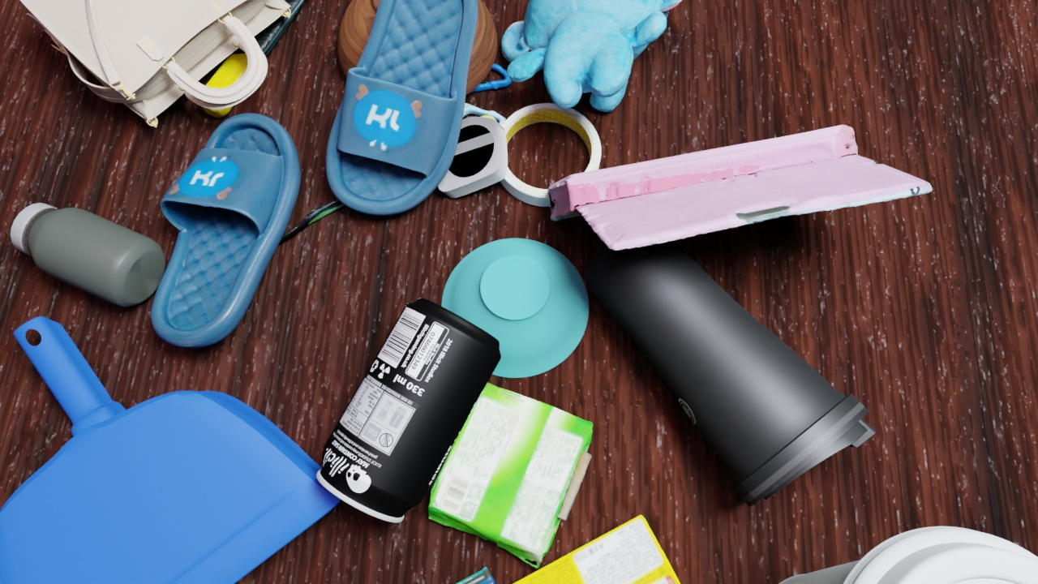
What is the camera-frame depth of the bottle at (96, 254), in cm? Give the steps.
Edges: (14, 218), (159, 283)
Real span parallel to the image plane ≈ 12.8 cm
Span in the image = √((159 - 14)² + (283 - 218)²) = 159 px
Focal length ≈ 740 px
Depth = focal length × real span / span in the image = 740 × 12.8 / 159 = 59.6 cm
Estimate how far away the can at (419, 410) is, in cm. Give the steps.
Edges: (459, 317), (353, 507)
Real span parallel to the image plane ≈ 15.8 cm
Span in the image = √((459 - 353)² + (507 - 317)²) = 218 px
Depth = focal length × real span / span in the image = 740 × 15.8 / 218 = 53.6 cm
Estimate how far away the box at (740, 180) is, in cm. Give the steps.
Edges: (551, 218), (871, 160)
Real span parallel to the image plane ≈ 24.3 cm
Span in the image = √((871 - 551)² + (218 - 160)²) = 325 px
Depth = focal length × real span / span in the image = 740 × 24.3 / 325 = 55.3 cm
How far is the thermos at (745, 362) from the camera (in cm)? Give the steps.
Edges: (607, 250), (780, 489)
Real span parallel to the image plane ≈ 22.0 cm
Span in the image = √((780 - 607)² + (489 - 250)²) = 295 px
Depth = focal length × real span / span in the image = 740 × 22.0 / 295 = 55.2 cm
